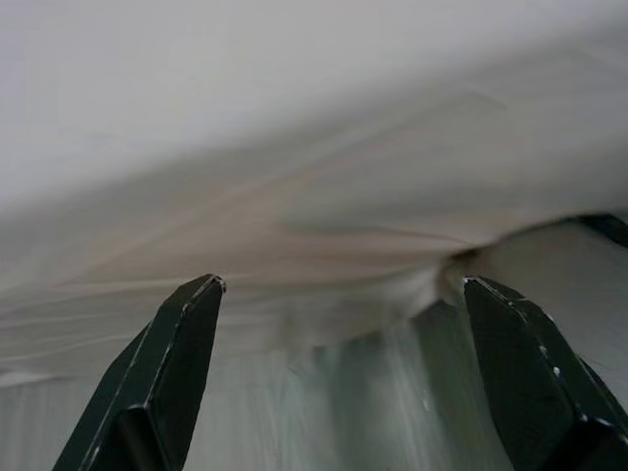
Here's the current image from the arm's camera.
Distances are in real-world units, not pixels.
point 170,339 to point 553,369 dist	6.9 cm.
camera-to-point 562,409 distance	6.8 cm.
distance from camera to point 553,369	7.1 cm.
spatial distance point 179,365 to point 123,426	1.4 cm.
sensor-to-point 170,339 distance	7.7 cm.
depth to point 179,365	7.7 cm.
